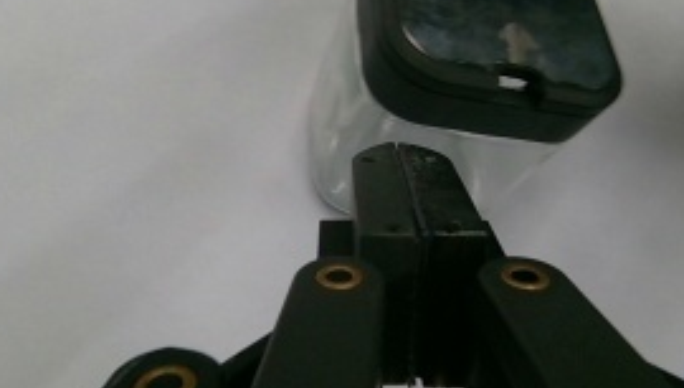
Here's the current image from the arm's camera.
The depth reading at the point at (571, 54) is 14.8 cm.
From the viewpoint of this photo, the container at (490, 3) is 15.0 cm away.
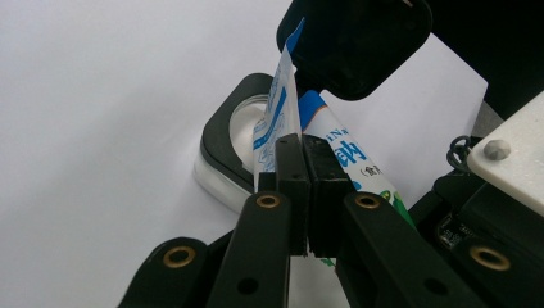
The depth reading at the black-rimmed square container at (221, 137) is 16.4 cm.
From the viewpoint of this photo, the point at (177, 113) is 24.6 cm away.
